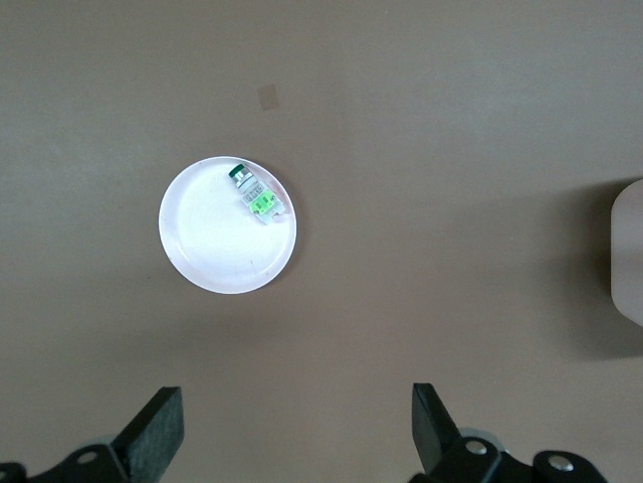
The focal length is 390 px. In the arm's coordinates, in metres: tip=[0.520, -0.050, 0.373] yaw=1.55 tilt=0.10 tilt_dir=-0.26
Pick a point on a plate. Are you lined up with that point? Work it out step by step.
Plate: at (215, 240)
Going straight down, the gripper lands at: (324, 238)
Offset right in the image ≈ -0.151 m
Offset up in the image ≈ 0.000 m
Image right, in the arm's axes = (cos(yaw), sin(yaw)) = (cos(1.55), sin(1.55)) = (0.021, 1.000)
Image up, in the arm's axes = (-sin(yaw), cos(yaw)) = (-1.000, 0.021)
Move = offset right × image right + offset up × image up = -0.151 × (0.021, 1.000) + 0.000 × (-1.000, 0.021) = (-0.003, -0.151) m
Goal = tip + move = (0.520, -0.050) + (-0.003, -0.151) = (0.517, -0.201) m
Length of the move = √((-0.003)² + (-0.151)²) = 0.151 m
Lined up (within 0.02 m)? 0.151 ≥ 0.02, so no
